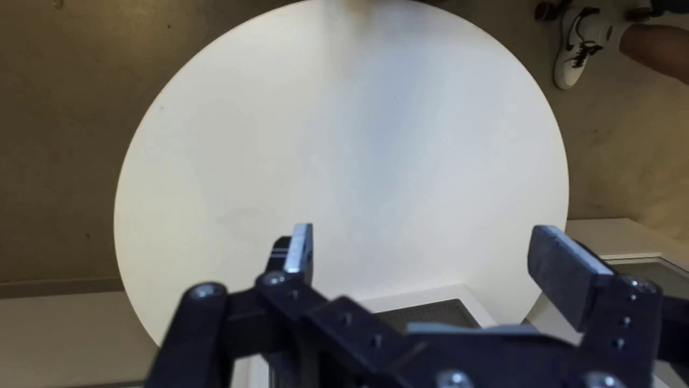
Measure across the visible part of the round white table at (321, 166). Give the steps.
Actual size ~ 84.1 cm
Edges: (119, 179), (565, 152)
Size in the image = sqrt((565 - 119)**2 + (179 - 152)**2) = 447 px
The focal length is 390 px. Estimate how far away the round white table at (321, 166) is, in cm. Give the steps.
Distance from the camera = focal length * actual size / size in the image = 390 * 84.1 / 447 = 73.4 cm
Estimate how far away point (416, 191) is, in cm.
78.0
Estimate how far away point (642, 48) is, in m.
1.198
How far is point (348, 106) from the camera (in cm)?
70.8
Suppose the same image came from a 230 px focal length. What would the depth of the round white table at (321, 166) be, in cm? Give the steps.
Distance from the camera = focal length * actual size / size in the image = 230 * 84.1 / 447 = 43.3 cm
